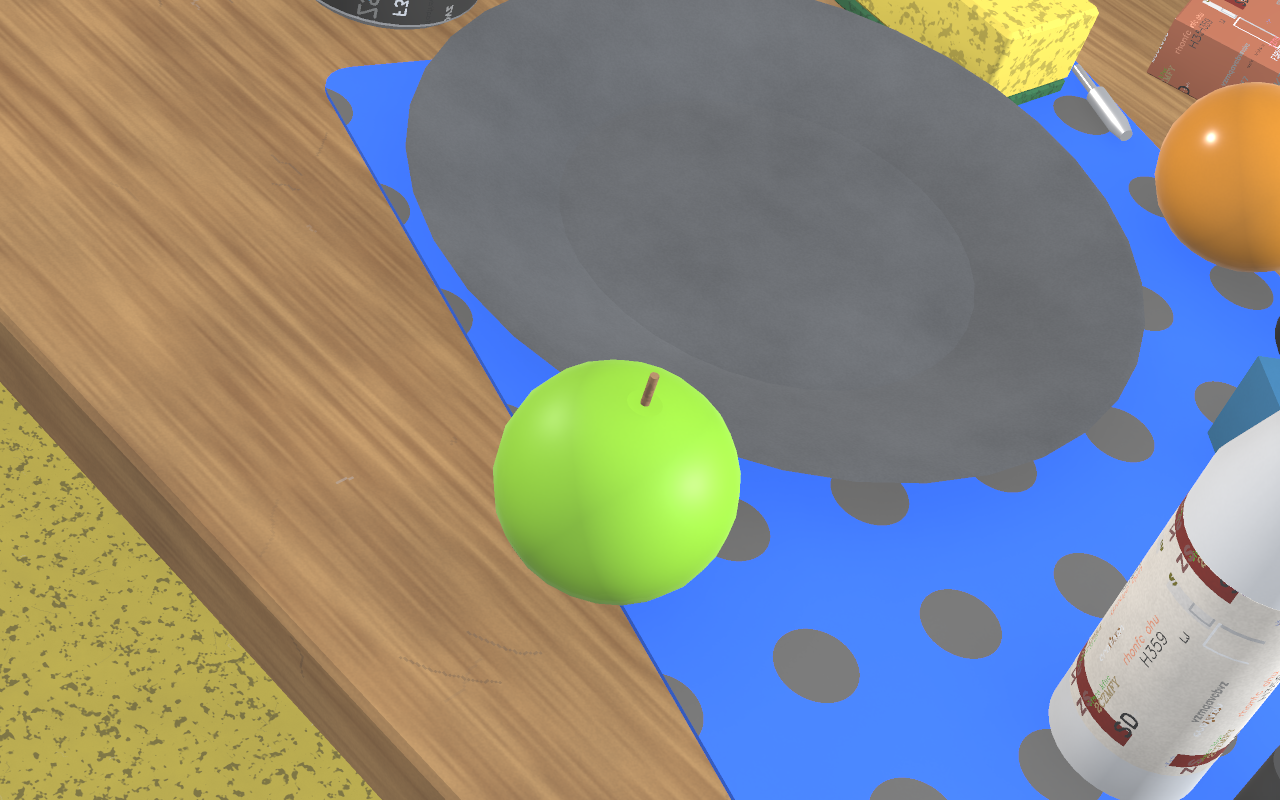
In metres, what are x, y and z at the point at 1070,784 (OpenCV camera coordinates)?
(0.117, 0.105, 0.513)

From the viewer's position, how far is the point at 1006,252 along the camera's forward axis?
0.66 meters

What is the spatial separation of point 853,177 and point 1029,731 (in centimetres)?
23.5

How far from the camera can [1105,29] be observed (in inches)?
31.99

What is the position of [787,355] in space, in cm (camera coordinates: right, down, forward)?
(4.7, -1.4, 60.2)

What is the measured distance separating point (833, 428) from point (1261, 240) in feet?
0.66

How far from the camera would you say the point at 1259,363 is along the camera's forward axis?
0.61 metres

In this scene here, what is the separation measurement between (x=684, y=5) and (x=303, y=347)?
0.755ft

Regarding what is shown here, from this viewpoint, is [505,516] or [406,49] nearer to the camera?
[505,516]

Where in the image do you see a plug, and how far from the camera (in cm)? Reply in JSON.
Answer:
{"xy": [1104, 106], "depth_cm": 75.1}

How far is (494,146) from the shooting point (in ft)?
2.06

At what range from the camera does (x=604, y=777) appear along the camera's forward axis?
479 mm

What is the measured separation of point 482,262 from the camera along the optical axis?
0.57 metres

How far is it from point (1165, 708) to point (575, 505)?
0.16m

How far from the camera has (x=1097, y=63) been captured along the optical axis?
791 millimetres

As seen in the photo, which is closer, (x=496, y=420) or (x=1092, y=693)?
(x=1092, y=693)

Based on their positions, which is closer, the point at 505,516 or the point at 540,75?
the point at 505,516

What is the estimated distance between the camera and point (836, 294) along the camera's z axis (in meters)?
0.63
